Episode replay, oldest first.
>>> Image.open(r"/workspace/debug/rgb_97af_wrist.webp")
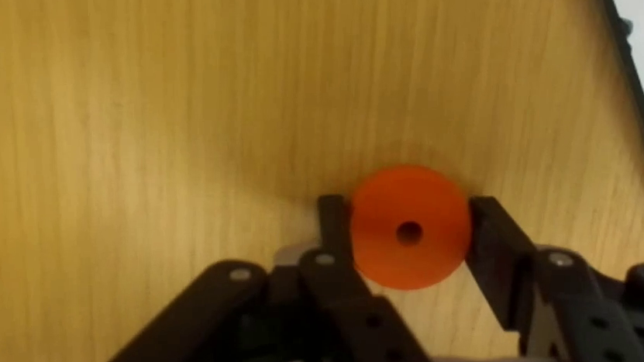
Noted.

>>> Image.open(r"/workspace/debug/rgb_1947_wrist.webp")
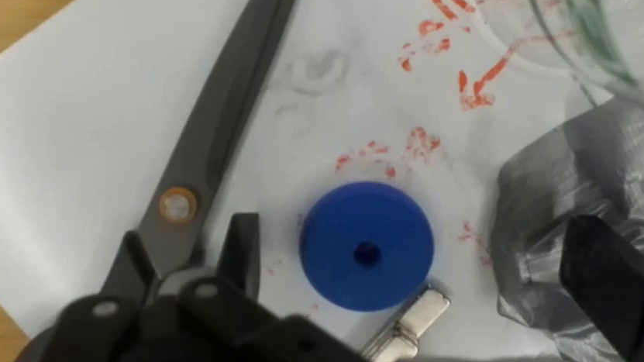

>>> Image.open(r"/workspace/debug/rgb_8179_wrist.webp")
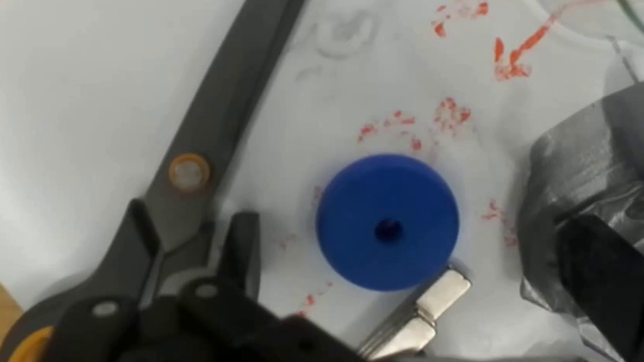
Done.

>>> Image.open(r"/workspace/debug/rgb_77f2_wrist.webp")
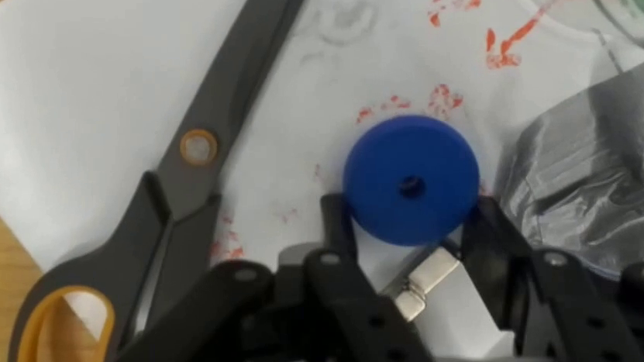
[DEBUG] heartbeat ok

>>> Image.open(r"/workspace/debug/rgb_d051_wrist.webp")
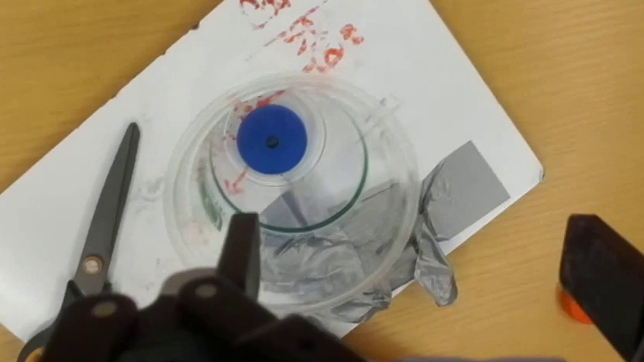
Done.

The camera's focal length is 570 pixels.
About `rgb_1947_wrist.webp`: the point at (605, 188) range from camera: 162 millimeters
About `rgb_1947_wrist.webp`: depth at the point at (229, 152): 156 millimeters
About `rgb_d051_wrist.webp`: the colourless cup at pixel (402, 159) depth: 328 millimeters
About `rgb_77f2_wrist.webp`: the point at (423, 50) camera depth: 156 millimeters
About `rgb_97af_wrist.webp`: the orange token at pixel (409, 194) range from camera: 159 millimeters
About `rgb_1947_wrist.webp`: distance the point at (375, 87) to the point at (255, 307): 73 millimeters
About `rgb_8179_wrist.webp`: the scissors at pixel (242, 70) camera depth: 140 millimeters
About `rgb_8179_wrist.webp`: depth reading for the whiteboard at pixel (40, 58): 141 millimeters
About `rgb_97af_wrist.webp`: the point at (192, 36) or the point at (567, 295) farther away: The point at (192, 36)
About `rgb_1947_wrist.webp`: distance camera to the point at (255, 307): 110 millimeters
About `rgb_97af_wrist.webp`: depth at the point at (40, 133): 156 millimeters
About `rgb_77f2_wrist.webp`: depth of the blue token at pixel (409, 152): 154 millimeters
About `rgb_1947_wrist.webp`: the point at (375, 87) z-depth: 156 millimeters
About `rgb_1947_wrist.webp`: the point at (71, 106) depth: 155 millimeters
